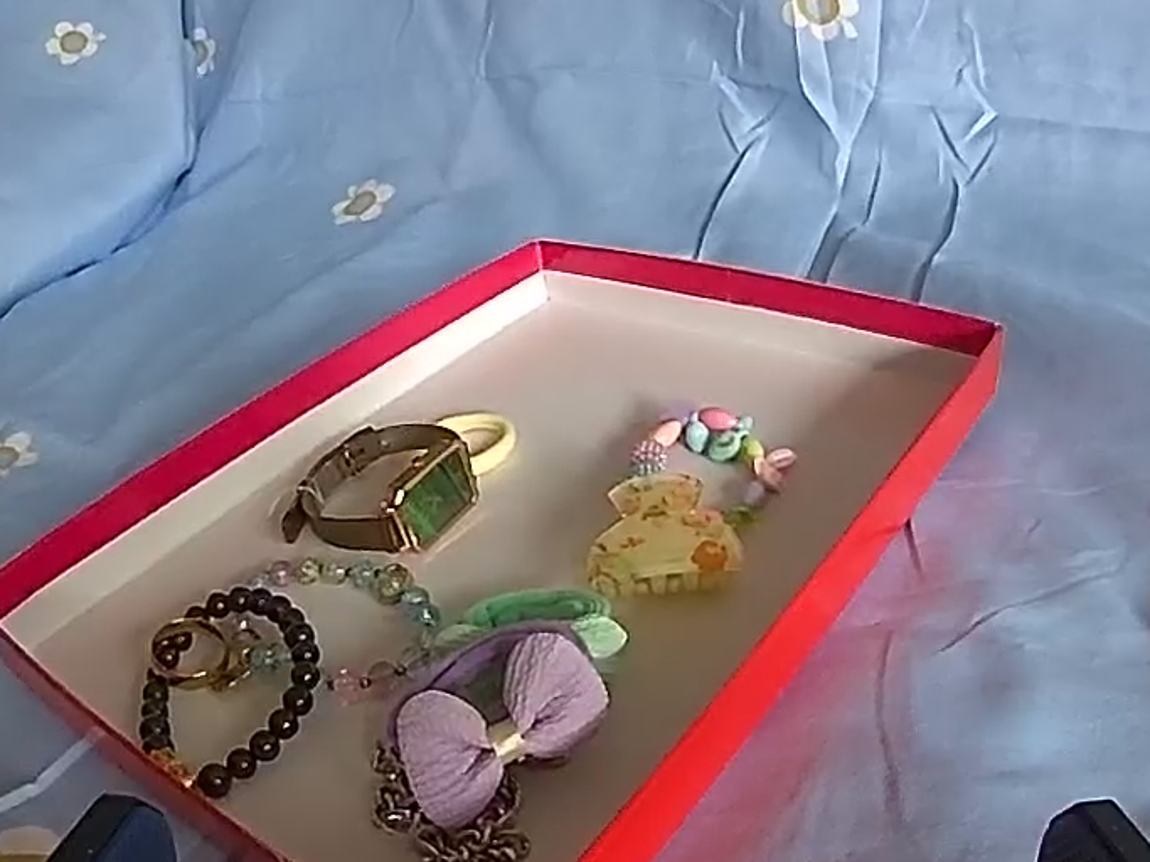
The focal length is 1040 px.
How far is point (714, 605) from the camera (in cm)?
27.0
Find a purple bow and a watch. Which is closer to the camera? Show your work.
Purple bow: at (554, 697), depth ≈ 21.7 cm
Watch: at (431, 492), depth ≈ 31.1 cm
Depths: 21.7 < 31.1
Answer: purple bow
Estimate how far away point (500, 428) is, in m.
0.360
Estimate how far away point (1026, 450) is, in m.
0.327
